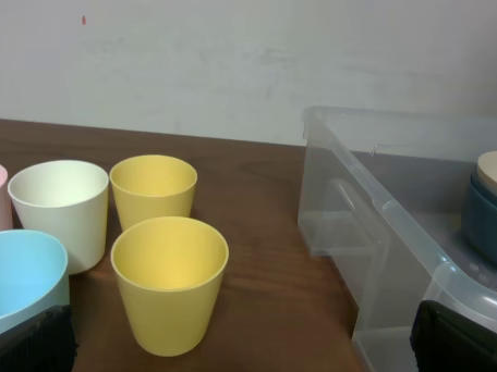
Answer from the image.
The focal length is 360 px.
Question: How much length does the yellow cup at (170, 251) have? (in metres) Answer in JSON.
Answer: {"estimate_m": 0.098}

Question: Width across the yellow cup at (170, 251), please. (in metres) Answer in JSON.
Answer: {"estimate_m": 0.067}

